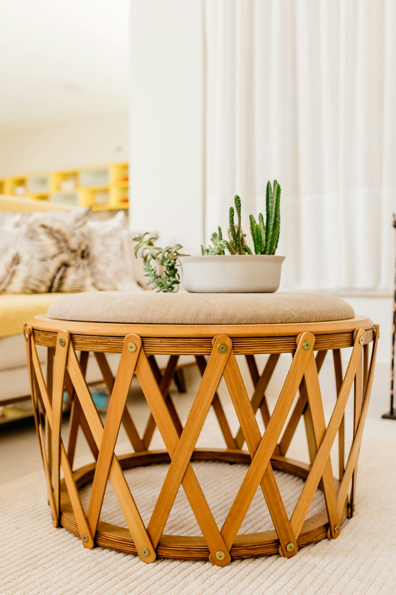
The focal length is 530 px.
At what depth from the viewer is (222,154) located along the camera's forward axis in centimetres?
275

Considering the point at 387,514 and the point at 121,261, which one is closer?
the point at 387,514

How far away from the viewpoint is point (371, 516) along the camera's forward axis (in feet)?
3.67

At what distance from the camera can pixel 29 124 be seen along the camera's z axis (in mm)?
7398

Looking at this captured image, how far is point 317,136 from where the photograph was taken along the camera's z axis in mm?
2556

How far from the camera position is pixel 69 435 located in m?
1.20

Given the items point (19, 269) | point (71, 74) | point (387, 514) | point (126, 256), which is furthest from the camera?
point (71, 74)

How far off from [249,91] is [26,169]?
220 inches

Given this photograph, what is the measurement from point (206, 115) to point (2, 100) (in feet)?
15.1

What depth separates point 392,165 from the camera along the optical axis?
7.72 feet

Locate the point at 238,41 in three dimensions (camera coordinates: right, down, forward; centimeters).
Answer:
(21, -131, 271)

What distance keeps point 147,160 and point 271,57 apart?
88 cm

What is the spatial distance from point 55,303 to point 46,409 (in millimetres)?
204

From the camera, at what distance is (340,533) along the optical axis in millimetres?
1033

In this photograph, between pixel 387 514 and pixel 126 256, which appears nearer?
pixel 387 514

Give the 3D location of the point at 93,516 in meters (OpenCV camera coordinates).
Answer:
(-0.19, 0.39, 0.94)

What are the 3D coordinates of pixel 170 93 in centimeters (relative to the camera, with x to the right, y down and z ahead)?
(-15, -115, 299)

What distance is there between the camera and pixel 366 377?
112 centimetres

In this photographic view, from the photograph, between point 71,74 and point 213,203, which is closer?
point 213,203

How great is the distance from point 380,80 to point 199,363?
1714mm

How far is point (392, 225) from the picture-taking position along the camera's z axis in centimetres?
213

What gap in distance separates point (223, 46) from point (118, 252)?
3.98ft

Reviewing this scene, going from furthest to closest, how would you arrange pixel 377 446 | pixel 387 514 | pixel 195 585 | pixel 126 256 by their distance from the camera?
pixel 126 256
pixel 377 446
pixel 387 514
pixel 195 585
